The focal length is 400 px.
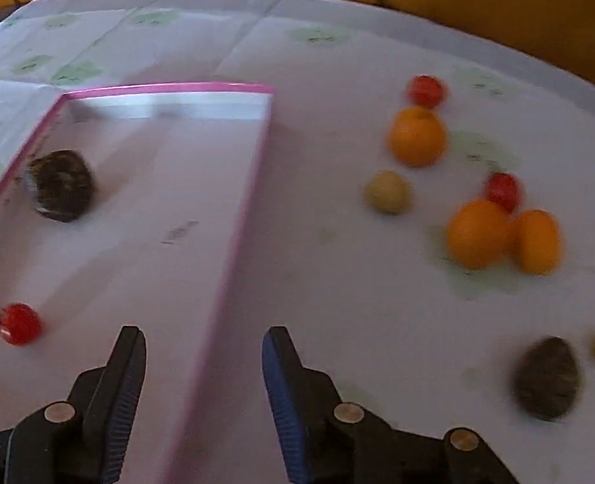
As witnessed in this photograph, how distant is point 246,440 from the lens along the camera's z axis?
173 millimetres

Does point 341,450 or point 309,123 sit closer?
point 341,450

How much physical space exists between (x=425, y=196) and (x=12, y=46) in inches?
23.01

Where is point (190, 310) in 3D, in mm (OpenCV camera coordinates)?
(-56, 37, 205)

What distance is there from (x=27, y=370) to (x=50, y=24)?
51.7cm

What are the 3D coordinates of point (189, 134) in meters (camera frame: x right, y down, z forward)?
(-0.078, -0.079, 0.275)

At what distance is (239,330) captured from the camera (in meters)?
0.203

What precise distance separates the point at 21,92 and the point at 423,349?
17.87 inches

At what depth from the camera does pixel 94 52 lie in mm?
362

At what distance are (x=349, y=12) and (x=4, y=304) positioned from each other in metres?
0.423

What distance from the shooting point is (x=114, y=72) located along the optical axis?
335mm

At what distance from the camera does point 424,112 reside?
247mm

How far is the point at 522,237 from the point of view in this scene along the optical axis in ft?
0.712

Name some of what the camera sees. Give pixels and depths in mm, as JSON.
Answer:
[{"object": "tan round fruit", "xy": [388, 192], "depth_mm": 234}, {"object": "red tomato", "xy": [19, 323], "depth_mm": 177}, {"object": "oval orange fruit", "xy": [539, 241], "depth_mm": 208}, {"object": "dark avocado", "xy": [61, 186], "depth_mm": 220}, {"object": "pink-rimmed tray", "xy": [169, 243], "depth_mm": 227}]

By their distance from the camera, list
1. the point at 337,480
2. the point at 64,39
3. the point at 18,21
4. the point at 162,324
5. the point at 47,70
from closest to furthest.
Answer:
the point at 337,480, the point at 162,324, the point at 47,70, the point at 64,39, the point at 18,21

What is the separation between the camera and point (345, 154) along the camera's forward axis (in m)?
0.270

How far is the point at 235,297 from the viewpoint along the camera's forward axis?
21.3 cm
